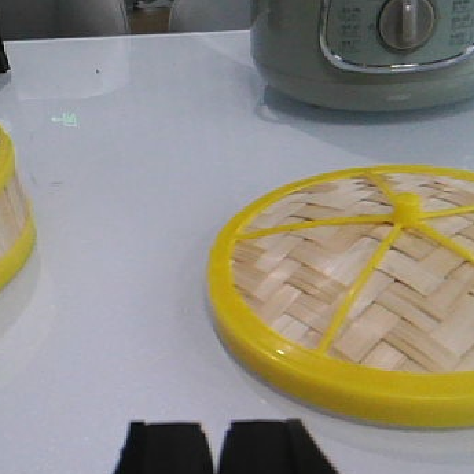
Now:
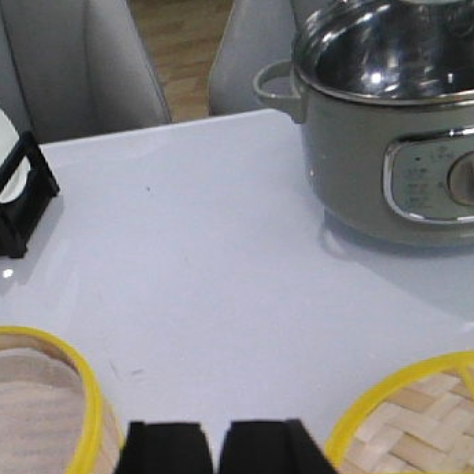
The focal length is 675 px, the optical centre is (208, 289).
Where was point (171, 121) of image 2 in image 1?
[130, 33]
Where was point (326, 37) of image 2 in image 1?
out of view
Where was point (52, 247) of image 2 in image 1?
out of view
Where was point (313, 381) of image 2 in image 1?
[229, 195]
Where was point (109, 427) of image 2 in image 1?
[18, 185]
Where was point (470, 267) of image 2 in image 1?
[392, 130]
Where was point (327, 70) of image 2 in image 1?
out of view
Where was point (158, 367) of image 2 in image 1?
[79, 182]
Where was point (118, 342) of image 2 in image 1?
[43, 166]
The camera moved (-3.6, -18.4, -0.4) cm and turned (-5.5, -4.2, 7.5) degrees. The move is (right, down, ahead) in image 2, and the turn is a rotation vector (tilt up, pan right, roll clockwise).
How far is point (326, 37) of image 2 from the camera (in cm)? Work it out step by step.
In image 1: out of view, so can't triangulate
Depth ~ 57.8 cm
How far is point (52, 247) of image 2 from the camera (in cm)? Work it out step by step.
In image 1: out of view, so can't triangulate
Depth ~ 69.4 cm
